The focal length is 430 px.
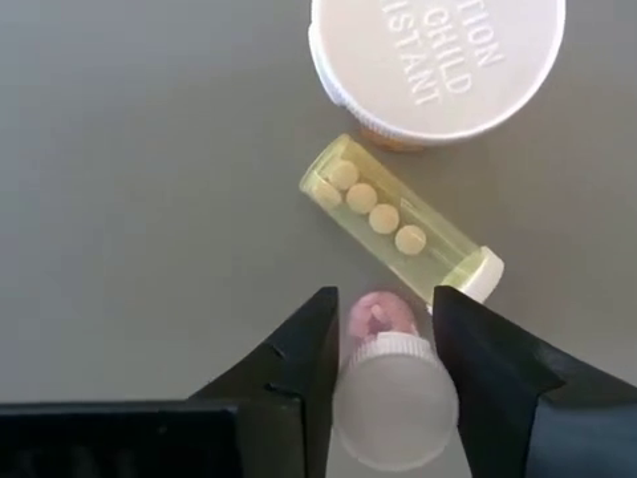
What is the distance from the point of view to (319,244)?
15.5 cm

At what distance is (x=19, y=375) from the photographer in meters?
0.18

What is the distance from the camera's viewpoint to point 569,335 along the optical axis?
145mm

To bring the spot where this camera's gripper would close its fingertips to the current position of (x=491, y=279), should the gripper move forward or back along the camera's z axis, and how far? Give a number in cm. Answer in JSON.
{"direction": "forward", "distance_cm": 2.7}

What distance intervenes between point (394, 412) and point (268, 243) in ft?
0.29

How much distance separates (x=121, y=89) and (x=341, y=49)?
11.0cm

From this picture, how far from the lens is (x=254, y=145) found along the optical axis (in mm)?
154

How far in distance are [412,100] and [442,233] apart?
0.07 meters

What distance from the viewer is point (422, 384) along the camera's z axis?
0.08 meters

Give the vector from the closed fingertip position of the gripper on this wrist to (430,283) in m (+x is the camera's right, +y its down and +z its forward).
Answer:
(0.018, -0.003, 0.036)

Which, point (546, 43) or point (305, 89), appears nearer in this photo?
point (546, 43)

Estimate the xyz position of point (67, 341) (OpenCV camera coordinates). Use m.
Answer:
(-0.097, 0.040, 0.176)

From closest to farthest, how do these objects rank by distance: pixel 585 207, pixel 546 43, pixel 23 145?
pixel 546 43
pixel 585 207
pixel 23 145

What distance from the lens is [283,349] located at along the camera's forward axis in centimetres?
7.3

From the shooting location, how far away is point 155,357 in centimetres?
17.1

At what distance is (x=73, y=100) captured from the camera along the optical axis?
162 mm

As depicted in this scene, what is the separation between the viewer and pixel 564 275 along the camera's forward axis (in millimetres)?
143

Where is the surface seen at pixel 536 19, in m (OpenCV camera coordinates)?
(0.040, -0.041, 0.076)

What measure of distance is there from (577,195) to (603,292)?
0.04 meters

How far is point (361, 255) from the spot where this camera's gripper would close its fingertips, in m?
0.05

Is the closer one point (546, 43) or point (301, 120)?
point (546, 43)

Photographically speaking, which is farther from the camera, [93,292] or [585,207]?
[93,292]

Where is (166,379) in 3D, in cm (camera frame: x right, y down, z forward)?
(-5.8, 5.4, 17.1)

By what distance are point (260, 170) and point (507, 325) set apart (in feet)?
0.34

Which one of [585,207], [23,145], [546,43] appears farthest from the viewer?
[23,145]

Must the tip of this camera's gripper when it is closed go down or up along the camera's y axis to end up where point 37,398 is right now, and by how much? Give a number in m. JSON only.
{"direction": "down", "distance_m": 0.046}
